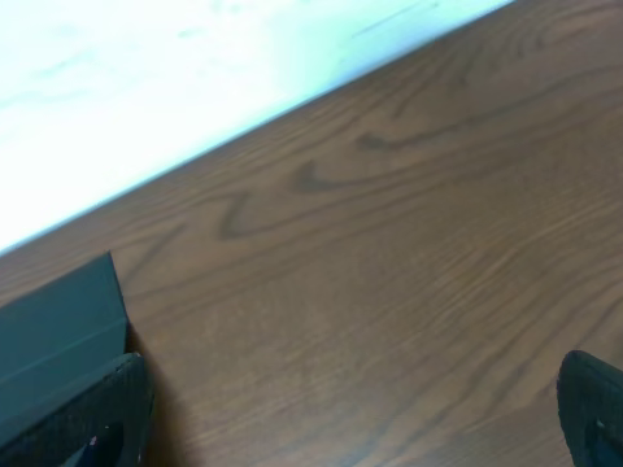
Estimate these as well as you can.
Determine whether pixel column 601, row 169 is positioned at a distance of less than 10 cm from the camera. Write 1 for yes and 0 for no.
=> 0
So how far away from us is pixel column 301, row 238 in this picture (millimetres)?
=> Around 417 mm.
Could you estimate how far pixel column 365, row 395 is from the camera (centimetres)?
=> Maybe 36.4 cm.
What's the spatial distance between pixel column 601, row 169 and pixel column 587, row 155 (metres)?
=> About 0.018 m apart.
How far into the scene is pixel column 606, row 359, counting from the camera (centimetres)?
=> Roughly 32.1 cm from the viewpoint.
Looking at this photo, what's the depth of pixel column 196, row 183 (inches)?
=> The camera is 18.3 in from pixel column 196, row 183.
